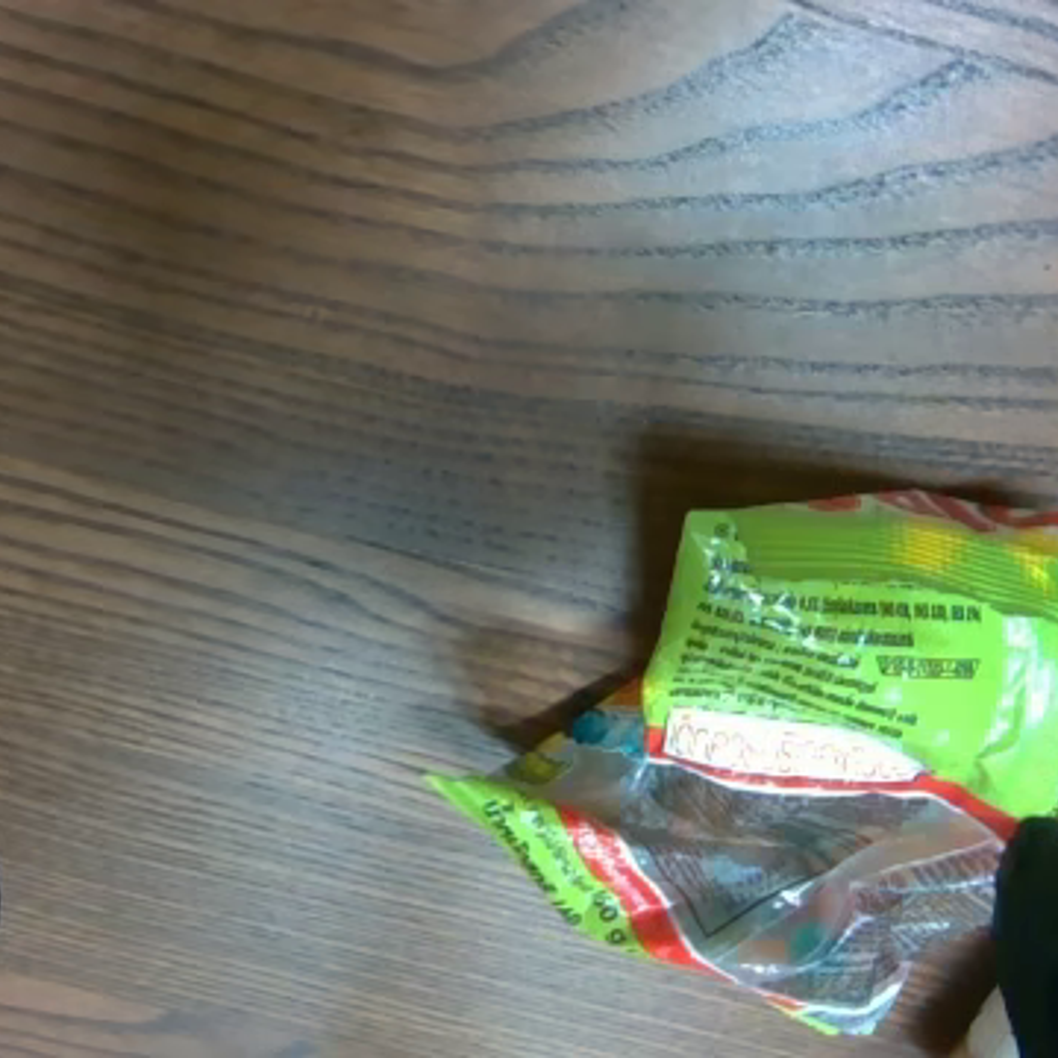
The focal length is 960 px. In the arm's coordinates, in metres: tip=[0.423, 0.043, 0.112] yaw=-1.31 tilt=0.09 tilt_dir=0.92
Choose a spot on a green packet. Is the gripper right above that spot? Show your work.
Green packet: at (921, 686)
Where the gripper would land: (509, 478)
Gap right in the picture: about 0.071 m
Gap up in the picture: about -0.016 m
Picture right, in the arm's axes = (cos(yaw), sin(yaw)) = (cos(-1.31), sin(-1.31)) = (0.258, -0.966)
Picture up, in the arm's axes = (-sin(yaw), cos(yaw)) = (0.966, 0.258)
Move = gap right * picture right + gap up * picture up = 0.071 * (0.258, -0.966) + (-0.016) * (0.966, 0.258) = (0.003, -0.073) m
Target = tip + move = (0.423, 0.043) + (0.003, -0.073) = (0.426, -0.030) m
Distance to move = sqrt(0.003^2 + (-0.073)^2) = 0.073 m
Lined up (within 0.02 m)? 0.073 >= 0.02, so no
